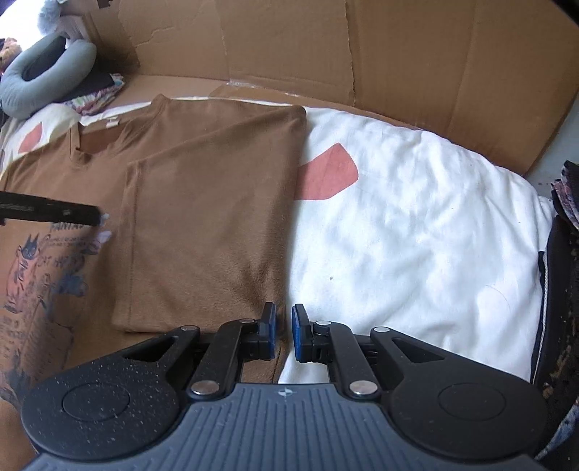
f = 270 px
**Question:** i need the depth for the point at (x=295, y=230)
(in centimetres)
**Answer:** 21.4 cm.

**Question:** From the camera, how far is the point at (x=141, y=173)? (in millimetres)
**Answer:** 260 mm.

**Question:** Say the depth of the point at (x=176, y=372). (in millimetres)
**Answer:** 64 mm.

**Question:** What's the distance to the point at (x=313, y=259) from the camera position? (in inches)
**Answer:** 7.9 in.

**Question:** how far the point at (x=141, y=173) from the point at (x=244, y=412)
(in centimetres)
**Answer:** 28.6 cm.

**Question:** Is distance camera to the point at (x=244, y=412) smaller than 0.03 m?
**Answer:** No.

